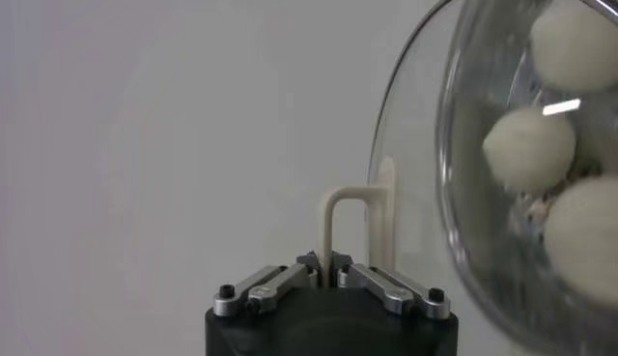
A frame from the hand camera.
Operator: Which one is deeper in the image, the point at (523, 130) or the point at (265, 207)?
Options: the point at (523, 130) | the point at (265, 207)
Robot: the point at (265, 207)
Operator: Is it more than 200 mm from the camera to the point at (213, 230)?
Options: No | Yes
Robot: Yes
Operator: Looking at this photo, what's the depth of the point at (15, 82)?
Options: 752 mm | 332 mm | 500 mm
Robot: 500 mm
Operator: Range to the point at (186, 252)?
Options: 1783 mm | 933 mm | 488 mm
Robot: 488 mm
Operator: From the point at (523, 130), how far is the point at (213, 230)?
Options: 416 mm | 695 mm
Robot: 416 mm
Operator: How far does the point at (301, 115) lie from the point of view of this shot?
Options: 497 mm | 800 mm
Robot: 497 mm
